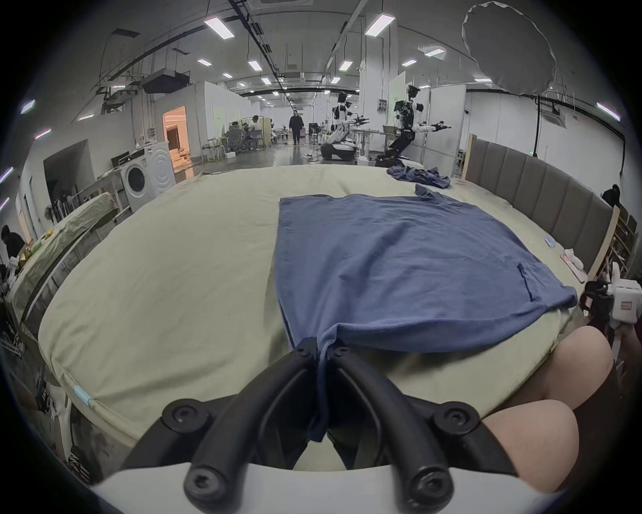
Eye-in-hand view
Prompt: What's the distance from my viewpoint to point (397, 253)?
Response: about 0.302 m

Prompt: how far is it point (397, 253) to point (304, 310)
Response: about 0.187 m

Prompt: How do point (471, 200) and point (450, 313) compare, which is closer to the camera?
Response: point (450, 313)

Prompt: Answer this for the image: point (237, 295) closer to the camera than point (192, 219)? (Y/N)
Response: Y

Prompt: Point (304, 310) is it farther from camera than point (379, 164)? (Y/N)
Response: N

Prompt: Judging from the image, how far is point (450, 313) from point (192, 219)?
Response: about 0.580 m

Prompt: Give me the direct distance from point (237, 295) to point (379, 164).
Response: about 2.900 m

